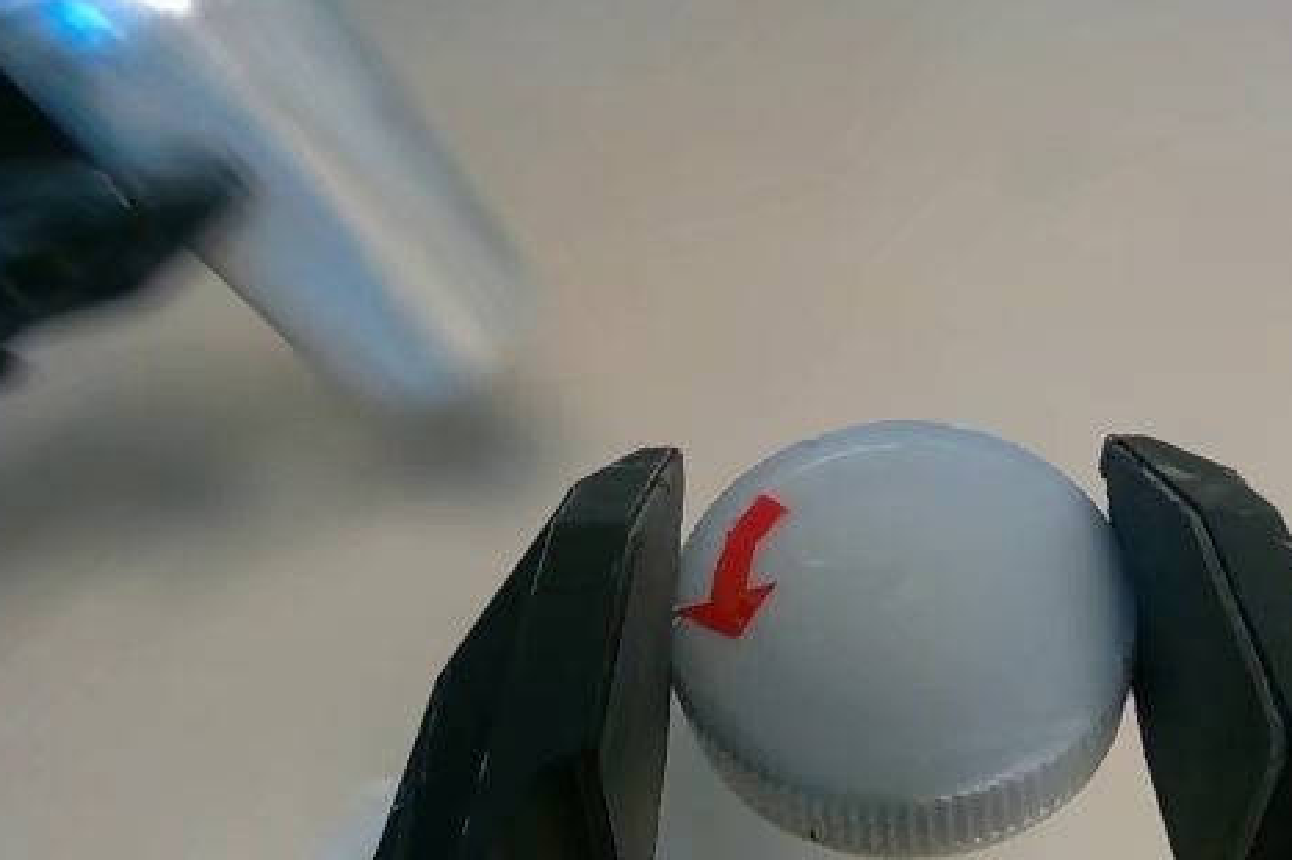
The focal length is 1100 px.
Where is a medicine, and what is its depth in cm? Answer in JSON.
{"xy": [900, 640], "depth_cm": 10.9}
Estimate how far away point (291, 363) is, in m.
0.454
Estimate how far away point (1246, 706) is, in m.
0.087
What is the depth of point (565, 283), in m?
0.479
